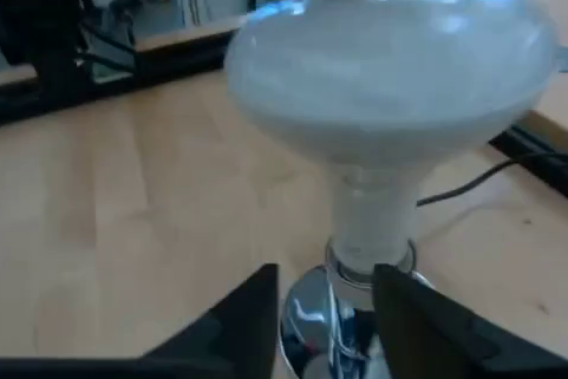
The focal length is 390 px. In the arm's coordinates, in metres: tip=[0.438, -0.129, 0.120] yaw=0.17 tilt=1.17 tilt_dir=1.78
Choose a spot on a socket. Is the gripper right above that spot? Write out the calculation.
Socket: pixel (314, 339)
Going straight down, the gripper lands: below the image
Gap right in the image ≈ -0.006 m
Gap up in the image ≈ 0.036 m
Image right, in the arm's axes = (cos(yaw), sin(yaw)) = (cos(0.17), sin(0.17)) = (0.986, 0.169)
Image up, in the arm's axes = (-sin(yaw), cos(yaw)) = (-0.169, 0.986)
Move = gap right * image right + gap up * image up = -0.006 * (0.986, 0.169) + 0.036 * (-0.169, 0.986) = (-0.012, 0.034) m
New position = tip + move = (0.438, -0.129) + (-0.012, 0.034) = (0.426, -0.095) m
Distance to move = sqrt((-0.012)^2 + 0.034^2) = 0.036 m
Lined up (within 0.02 m)? 0.036 >= 0.02, so no
